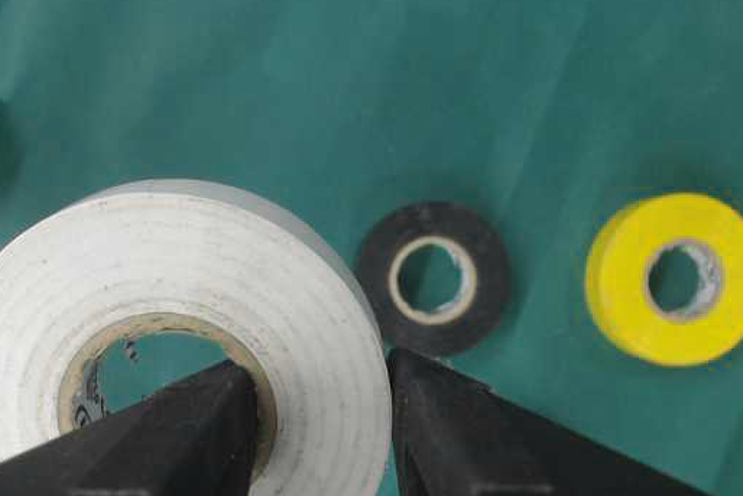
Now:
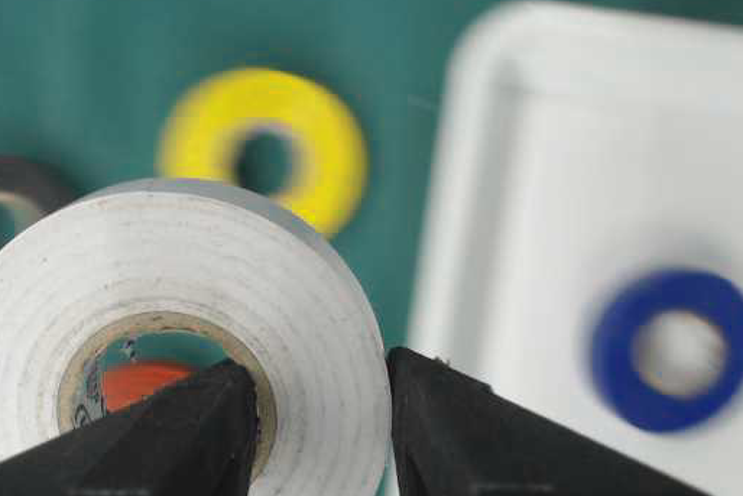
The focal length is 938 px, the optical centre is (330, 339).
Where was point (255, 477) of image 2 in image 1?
moved
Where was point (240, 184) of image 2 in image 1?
[645, 288]
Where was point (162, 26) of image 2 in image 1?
[616, 129]
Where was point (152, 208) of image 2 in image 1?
moved
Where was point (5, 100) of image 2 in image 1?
[459, 155]
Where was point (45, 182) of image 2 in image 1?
[485, 241]
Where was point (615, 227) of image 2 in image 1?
out of view
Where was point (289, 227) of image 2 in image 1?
moved
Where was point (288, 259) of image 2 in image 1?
moved
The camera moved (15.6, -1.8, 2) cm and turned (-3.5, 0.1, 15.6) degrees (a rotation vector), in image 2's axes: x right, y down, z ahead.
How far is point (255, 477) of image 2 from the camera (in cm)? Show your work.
Match in image 1: it moved, so can't triangulate
Estimated depth ≈ 15.1 cm
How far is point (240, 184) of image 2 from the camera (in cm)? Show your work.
Match in image 1: (645, 288)
Lens distortion: small
With the camera's turn undone = (645, 288) rotated by (3.5, -0.1, -15.6) degrees = (612, 148)
Shift in x = 612 - 240 = 372 px
Pixels from centre = 612 - 330 = 282 px
Depth = (focal length · move right - pixels from centre · move ahead) / shift = (938 · 15.6 - 282 · 2) / 372 = (14632.8 - 564) / 372 = 14068.8 / 372 = 37.8 cm
